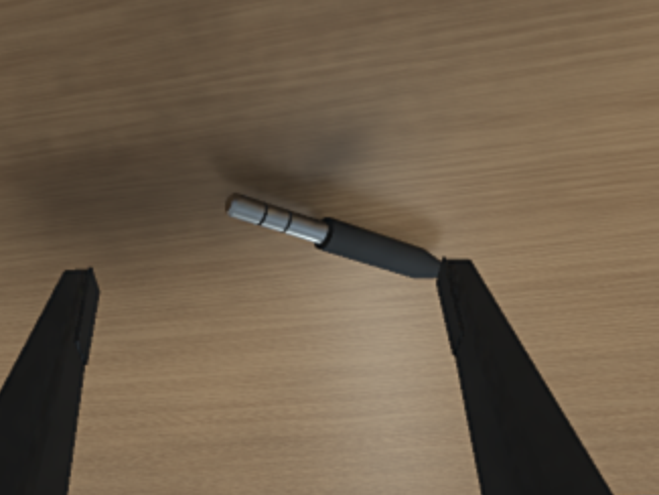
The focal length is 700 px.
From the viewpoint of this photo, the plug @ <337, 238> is eight inches away.
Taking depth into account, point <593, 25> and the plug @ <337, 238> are three inches apart.
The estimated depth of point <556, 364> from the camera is twelve inches.
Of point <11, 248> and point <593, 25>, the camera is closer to point <593, 25>.
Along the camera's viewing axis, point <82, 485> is twenty-one inches out.
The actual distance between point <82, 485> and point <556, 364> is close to fifteen inches.
